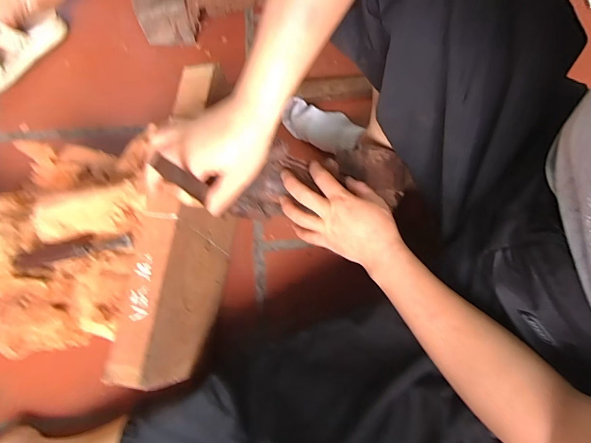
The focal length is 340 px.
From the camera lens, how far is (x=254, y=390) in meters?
0.422

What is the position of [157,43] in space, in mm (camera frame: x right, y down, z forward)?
(-289, -373, 720)

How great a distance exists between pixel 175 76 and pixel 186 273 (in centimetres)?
46.7

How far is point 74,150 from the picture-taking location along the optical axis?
0.554 meters

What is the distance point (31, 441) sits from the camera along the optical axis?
0.481m

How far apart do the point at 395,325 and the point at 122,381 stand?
301 mm

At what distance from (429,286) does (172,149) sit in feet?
0.958

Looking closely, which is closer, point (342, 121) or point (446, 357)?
point (446, 357)

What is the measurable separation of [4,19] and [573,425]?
3.226 feet

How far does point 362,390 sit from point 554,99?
13.98 inches

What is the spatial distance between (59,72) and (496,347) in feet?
2.852

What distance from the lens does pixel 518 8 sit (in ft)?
1.053

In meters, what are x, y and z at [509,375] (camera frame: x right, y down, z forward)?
(0.185, 0.133, 0.298)

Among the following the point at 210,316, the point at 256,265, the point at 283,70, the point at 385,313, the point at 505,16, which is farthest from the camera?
the point at 256,265

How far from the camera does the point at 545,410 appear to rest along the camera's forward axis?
0.278 metres

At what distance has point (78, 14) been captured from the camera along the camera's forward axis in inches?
29.27

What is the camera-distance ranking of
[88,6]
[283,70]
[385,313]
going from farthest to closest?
[88,6]
[385,313]
[283,70]

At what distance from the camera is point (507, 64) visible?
0.340 metres

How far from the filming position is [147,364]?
1.151 ft

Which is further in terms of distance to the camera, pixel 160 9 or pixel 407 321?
pixel 160 9

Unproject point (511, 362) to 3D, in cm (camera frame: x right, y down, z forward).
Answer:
(19.2, 12.5, 30.5)

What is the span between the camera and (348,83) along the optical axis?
2.240ft

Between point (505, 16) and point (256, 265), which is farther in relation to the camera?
point (256, 265)
